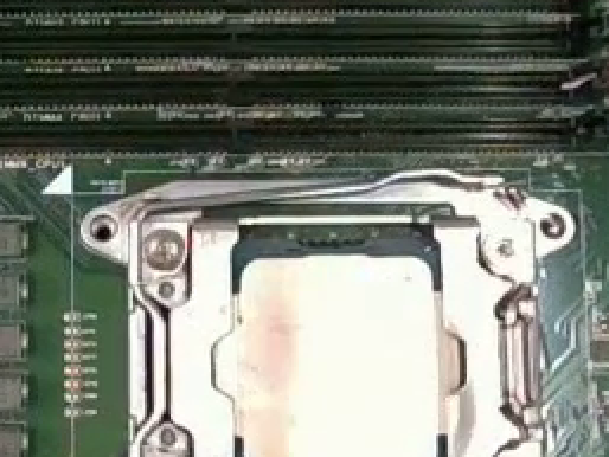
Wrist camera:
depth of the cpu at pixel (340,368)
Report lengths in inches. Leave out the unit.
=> 7.6
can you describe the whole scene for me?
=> a green circuit board is seen from above, with a shiny metal bracket holding a processor with a silvery-white lid. several long dark memory slots run across the top of the view. small components and faint white printed markings sit along the left side.
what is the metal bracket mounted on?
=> the green circuit board
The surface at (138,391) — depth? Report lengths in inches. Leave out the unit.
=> 7.4
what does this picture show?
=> it's a close-up of a computer motherboard with a processor sitting in its metal socket frame.
